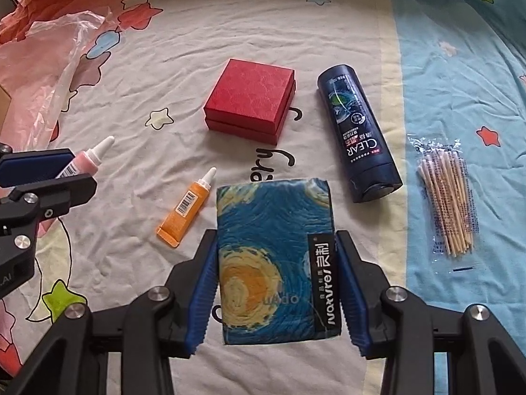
What is the distance between the camera and the orange tube in cm? Tell me briefly.
Maybe 23.0 centimetres.
In this image, is the dark blue bottle narrower than 5.7 centimetres? Return a boolean.
True
Range to the dark blue bottle in cm? Tell me briefly.
It's about 22.5 centimetres away.
If you measured straight from the red box at column 250, row 100 to the dark blue bottle at column 370, row 170 with a ruler, what would you get in cm? Tell me briefly.
12.0 centimetres
